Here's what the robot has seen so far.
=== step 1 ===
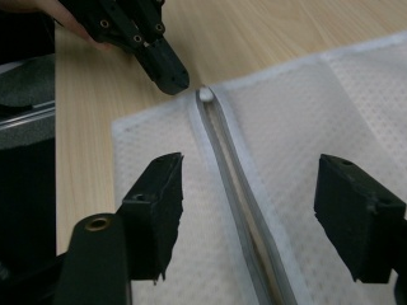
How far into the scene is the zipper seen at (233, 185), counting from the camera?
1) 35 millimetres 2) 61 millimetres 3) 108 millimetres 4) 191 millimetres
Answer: 4
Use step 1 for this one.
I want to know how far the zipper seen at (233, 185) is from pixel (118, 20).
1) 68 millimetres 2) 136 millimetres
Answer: 2
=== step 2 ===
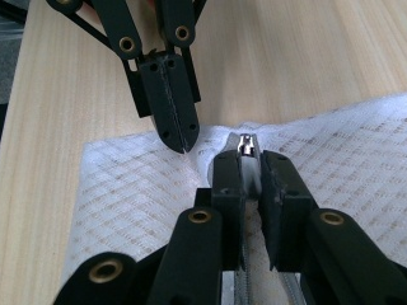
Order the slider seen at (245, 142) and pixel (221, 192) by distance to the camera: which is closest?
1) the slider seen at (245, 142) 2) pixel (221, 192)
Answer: 2
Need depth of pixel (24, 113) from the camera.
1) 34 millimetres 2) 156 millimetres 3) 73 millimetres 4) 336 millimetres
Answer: 2
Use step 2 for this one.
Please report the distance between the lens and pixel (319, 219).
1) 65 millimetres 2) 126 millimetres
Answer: 1
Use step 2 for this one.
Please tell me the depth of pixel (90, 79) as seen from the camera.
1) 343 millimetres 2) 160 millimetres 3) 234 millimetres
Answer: 2
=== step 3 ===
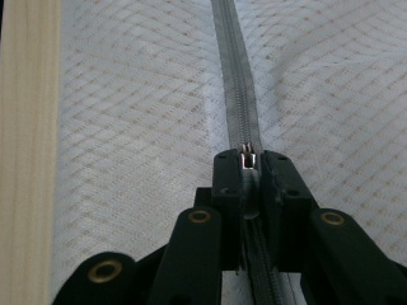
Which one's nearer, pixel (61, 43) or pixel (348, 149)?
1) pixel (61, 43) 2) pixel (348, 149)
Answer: 2
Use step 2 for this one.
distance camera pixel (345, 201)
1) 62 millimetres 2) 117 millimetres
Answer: 2
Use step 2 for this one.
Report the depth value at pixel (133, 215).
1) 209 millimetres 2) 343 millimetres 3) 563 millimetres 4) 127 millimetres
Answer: 4
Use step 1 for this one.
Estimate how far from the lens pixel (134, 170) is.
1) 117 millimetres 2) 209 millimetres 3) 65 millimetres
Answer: 2
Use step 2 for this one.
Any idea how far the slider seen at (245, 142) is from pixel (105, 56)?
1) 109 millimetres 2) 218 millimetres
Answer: 1
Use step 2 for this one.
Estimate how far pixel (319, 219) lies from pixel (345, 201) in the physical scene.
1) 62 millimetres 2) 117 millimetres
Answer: 1
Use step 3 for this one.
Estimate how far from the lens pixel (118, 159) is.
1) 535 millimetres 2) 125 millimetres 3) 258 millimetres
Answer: 2
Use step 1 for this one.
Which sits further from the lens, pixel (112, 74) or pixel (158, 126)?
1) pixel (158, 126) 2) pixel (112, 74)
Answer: 2
